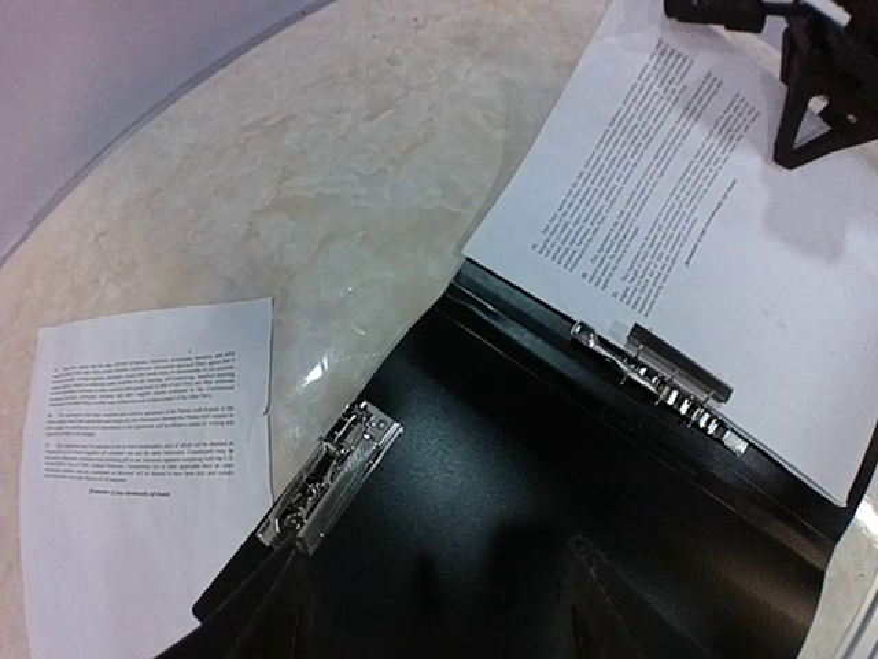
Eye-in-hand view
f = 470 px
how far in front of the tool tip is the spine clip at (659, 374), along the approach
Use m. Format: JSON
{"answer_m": 0.144}
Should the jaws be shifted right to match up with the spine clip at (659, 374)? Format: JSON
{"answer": true}
